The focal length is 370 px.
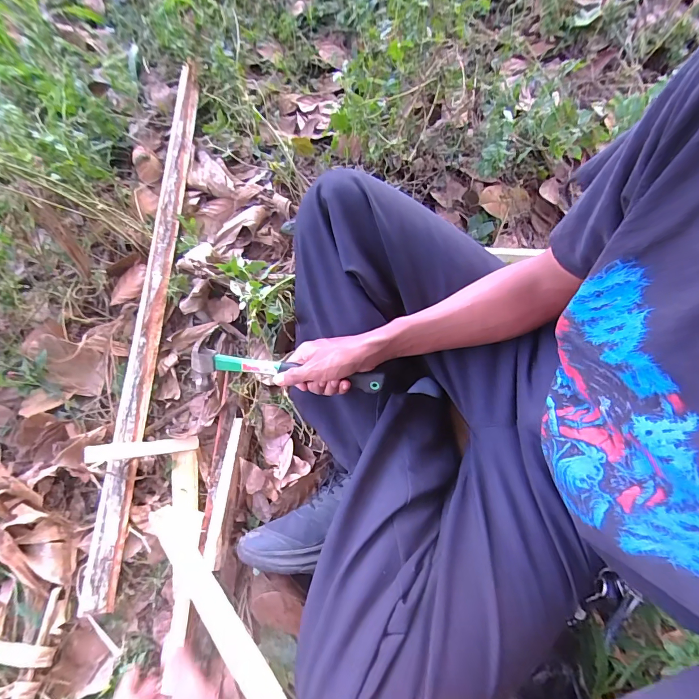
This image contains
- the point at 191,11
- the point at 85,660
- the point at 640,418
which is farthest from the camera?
the point at 191,11

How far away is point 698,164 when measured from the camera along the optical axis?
0.212 m

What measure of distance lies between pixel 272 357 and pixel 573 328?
0.432 metres

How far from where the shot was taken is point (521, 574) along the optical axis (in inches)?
16.13

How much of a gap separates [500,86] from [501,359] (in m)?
0.679

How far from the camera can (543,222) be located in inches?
31.16

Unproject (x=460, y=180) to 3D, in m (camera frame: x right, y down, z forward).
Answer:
(0.241, -0.367, 0.807)

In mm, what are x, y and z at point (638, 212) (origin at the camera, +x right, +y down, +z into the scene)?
(192, -91, 248)

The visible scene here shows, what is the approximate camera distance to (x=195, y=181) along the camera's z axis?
739 millimetres

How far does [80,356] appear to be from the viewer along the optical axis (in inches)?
23.80

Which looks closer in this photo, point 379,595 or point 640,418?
point 640,418

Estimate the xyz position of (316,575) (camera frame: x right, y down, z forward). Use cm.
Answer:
(-3.8, 26.6, 43.8)

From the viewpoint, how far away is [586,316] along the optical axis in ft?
1.039

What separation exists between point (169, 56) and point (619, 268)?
1.005m

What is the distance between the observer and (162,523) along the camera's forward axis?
0.520 m

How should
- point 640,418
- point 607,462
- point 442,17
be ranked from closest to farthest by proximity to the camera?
point 640,418 < point 607,462 < point 442,17

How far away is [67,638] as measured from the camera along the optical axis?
0.514m

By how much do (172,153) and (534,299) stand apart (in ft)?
2.402

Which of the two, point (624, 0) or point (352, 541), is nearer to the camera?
point (352, 541)

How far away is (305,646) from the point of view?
1.279 ft

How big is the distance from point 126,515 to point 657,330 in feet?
2.213

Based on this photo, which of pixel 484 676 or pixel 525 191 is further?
pixel 525 191

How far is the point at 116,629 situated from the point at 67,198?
0.652 m
